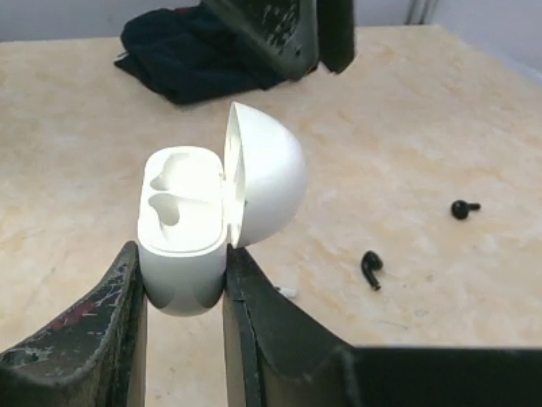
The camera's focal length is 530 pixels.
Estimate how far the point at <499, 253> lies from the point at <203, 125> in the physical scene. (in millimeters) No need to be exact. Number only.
292
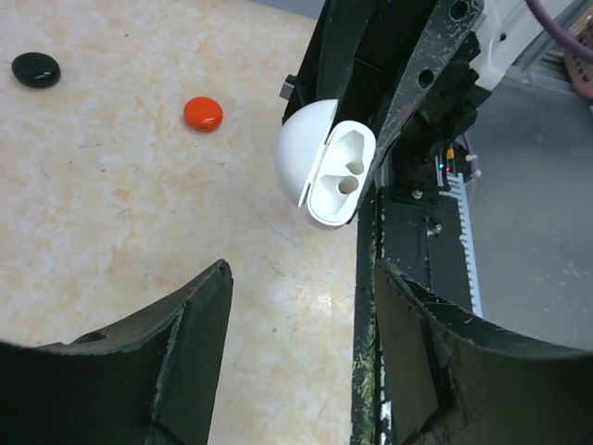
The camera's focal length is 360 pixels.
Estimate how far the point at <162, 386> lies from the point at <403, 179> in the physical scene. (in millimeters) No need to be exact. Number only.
457
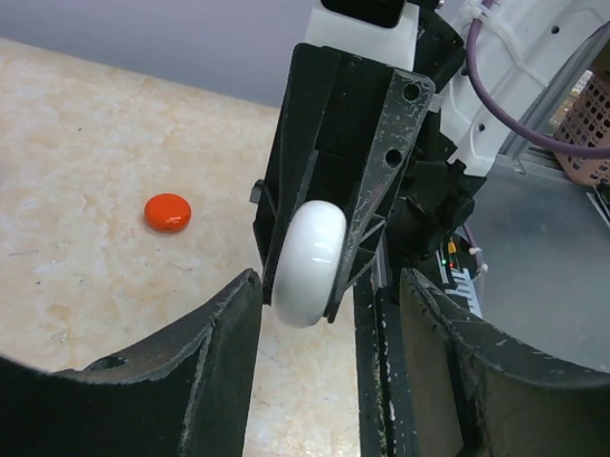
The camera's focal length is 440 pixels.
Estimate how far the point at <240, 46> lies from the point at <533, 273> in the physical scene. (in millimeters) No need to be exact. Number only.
562
